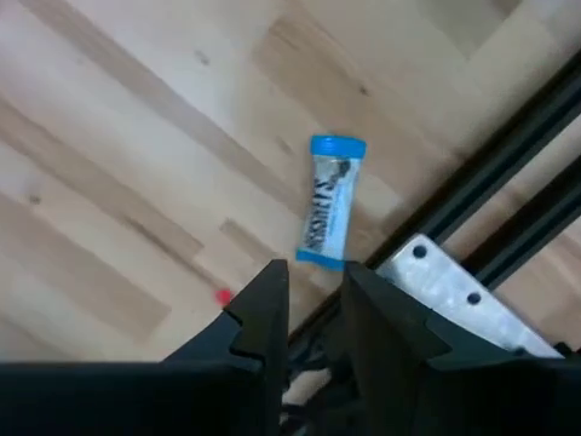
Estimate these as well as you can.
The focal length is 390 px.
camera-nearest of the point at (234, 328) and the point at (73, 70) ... point at (234, 328)
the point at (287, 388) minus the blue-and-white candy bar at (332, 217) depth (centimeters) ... 4.6
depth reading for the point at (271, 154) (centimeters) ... 25.8
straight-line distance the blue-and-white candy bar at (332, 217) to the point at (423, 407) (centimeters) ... 19.7
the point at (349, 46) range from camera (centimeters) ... 23.6
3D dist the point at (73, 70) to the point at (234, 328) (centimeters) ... 23.8
